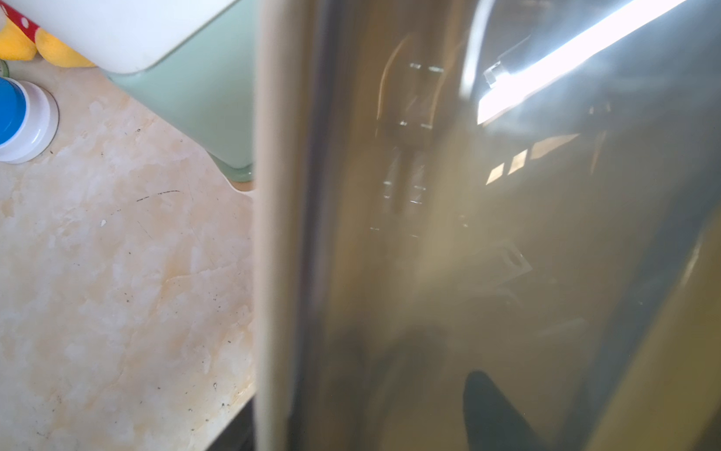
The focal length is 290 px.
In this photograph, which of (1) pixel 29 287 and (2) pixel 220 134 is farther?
(1) pixel 29 287

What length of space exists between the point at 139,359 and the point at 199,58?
30.8 centimetres

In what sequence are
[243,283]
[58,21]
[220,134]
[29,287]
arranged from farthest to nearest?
1. [29,287]
2. [243,283]
3. [220,134]
4. [58,21]

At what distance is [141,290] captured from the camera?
31.7 centimetres

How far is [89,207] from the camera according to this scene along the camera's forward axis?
1.092 feet

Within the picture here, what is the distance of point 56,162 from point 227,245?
0.218m

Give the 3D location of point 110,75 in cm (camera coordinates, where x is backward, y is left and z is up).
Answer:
(-11.9, 9.7, 5.5)

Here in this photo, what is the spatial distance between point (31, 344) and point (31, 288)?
0.176 feet

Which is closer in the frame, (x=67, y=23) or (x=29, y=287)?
(x=67, y=23)

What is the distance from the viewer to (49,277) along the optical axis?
1.078 ft

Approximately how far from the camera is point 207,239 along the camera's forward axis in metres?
0.316

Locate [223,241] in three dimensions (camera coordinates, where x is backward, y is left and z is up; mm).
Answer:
(-314, 142, -16)

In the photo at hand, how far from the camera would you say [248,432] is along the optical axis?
7.1cm

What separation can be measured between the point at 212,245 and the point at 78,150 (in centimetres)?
18.9

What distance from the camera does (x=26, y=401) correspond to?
12.47 inches

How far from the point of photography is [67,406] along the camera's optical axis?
0.311 meters

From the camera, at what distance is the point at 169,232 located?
1.053 feet

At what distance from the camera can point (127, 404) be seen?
30.5 cm

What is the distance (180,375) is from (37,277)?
18.8cm

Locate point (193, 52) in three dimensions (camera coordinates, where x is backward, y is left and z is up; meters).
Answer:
(-0.120, 0.067, 0.065)

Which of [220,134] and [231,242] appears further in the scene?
[231,242]

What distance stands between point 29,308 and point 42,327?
0.94 inches

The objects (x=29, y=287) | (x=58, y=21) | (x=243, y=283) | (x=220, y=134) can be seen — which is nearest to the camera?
(x=58, y=21)
